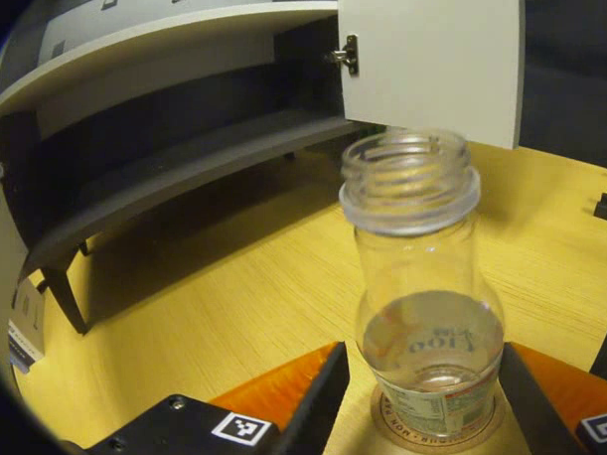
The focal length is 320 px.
Behind the round coaster seen at 436,446, at a greater camera distance, sits the white cabinet seen at 185,45, by 9.0 inches.
distance from the point at 182,302 to the round coaster seen at 436,446 is roughly 12.9 inches
From the viewpoint of this photo, the point at 264,306 is 13.3 inches away.
The estimated distance from the white cabinet seen at 185,45 to the point at 212,113 is 6.8 inches.
The scene depth at the point at 243,223 is 19.7 inches.
The point at 583,126 lies at roughly 30.5 inches from the camera.
The photo places the point at 212,113 at a depth of 21.1 inches.
Measured in 3D, the distance from the point at 243,223 to the point at 583,126 is 47.6 inches.
